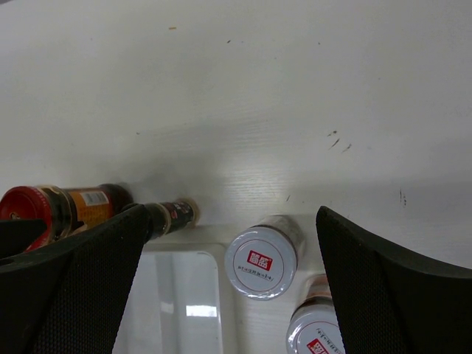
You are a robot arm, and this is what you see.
How far ahead, along the approach direction, is the stray pale-lidded jar at (261, 258) from the gripper fingers (centimetres)? A rough figure will do.
2 cm in the pointing direction.
How far forward is the red-capped jar at (69, 210), measured from the fingertips along where the gripper points (centimetres)? A rough figure will do.
8 cm in the pointing direction.
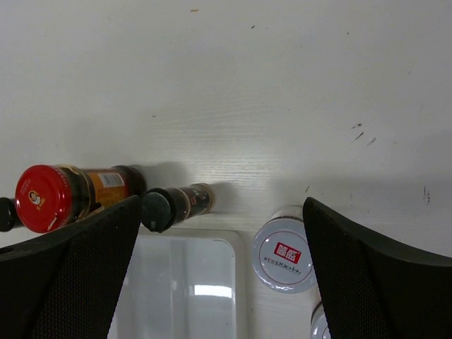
How far ahead, along the approach direction, is the red-capped jar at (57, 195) from the gripper fingers (centimetres)? A rough figure will do.
6 cm in the pointing direction.
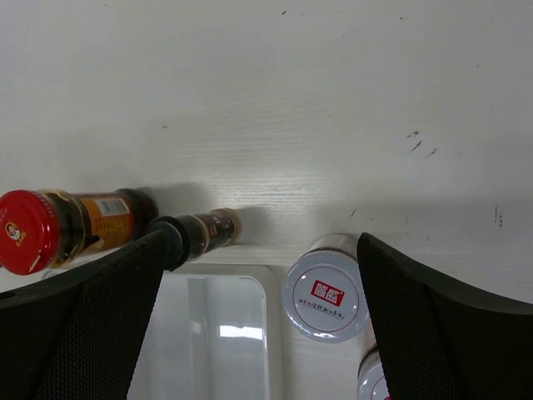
How far ahead, along the approach direction, is the red-capped jar at (48, 227) from the gripper fingers (centimetres)? A rough figure will do.
6 cm in the pointing direction.
